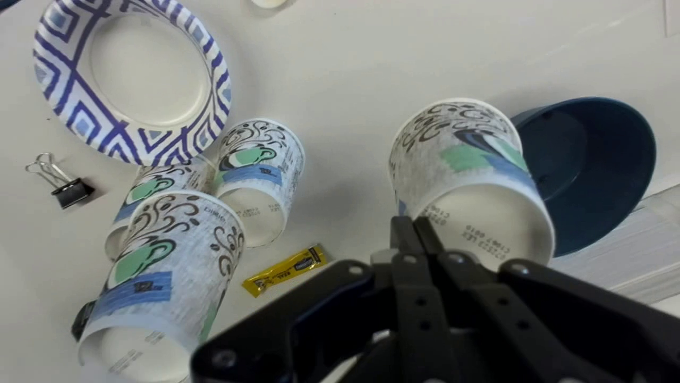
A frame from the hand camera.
Seen by the camera, which item is not farther left, the cup or the binder clip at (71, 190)?
Answer:
The cup.
If a sideways scanning beam hits the cup after the binder clip, is it travelling toward the right or left?
Answer:
Right.
Does reaching the cup with the camera take a longer move than reaching the yellow packet at (308, 259)?
Answer:
No.
Moving your eyes upward from the bottom of the picture, which do you hit first: the yellow packet at (308, 259) or the cup?
Answer:
The yellow packet.
If the cup were perfectly sharp in this shot, would any blur on the yellow packet at (308, 259) come from it being behind the focus or in front of the focus?
Answer:
Behind the focus.
